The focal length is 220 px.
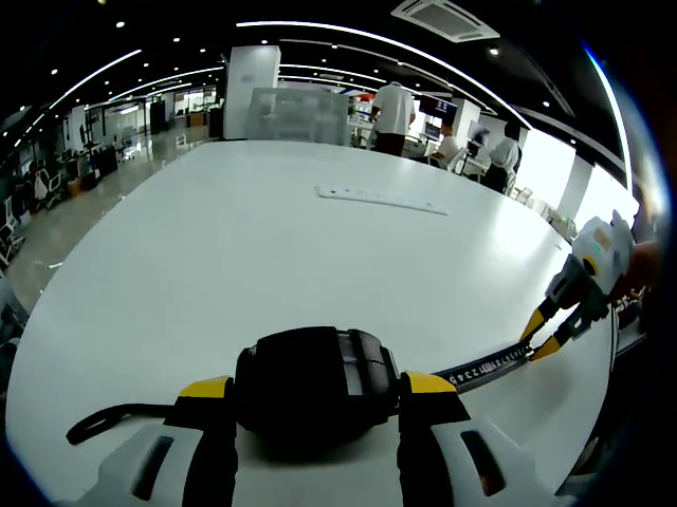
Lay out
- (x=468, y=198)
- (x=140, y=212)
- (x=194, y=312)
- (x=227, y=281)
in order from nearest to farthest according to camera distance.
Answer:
1. (x=194, y=312)
2. (x=227, y=281)
3. (x=140, y=212)
4. (x=468, y=198)

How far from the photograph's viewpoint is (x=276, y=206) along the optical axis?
330mm

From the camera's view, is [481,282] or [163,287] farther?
[481,282]

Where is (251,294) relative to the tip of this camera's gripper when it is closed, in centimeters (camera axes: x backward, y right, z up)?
(-8.2, -7.1, 3.4)

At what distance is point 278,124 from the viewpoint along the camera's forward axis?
2.901 ft

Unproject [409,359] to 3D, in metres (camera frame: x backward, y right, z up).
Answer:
(-0.166, 0.070, -0.077)

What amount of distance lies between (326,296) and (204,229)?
0.603ft

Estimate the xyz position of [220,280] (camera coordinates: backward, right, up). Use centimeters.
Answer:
(-20.3, -10.2, -1.3)

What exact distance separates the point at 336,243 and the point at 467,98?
667.9 centimetres

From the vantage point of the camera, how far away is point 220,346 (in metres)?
0.153

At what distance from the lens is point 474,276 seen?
0.269 metres

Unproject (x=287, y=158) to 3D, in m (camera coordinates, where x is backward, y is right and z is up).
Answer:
(-0.545, -0.101, 0.289)

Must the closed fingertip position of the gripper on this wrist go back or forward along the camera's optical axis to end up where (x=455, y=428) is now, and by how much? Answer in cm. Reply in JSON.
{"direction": "back", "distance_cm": 6.3}

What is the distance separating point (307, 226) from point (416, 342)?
0.197 meters

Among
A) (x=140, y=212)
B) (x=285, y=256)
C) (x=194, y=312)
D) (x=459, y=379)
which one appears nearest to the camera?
(x=459, y=379)

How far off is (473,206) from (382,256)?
466 mm

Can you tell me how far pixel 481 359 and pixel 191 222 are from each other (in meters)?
0.385

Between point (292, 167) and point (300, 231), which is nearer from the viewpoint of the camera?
point (300, 231)

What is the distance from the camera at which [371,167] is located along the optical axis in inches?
23.20

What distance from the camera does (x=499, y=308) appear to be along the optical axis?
0.225 metres

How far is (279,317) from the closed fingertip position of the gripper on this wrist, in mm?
81

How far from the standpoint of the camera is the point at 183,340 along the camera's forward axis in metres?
0.149

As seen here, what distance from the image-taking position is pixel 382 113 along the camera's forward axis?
220.1cm

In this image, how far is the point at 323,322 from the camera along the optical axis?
18.6 centimetres

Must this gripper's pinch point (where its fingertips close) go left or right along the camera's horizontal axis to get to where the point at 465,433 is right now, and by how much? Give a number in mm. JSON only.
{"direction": "right", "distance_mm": 44}

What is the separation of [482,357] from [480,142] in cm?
449.2
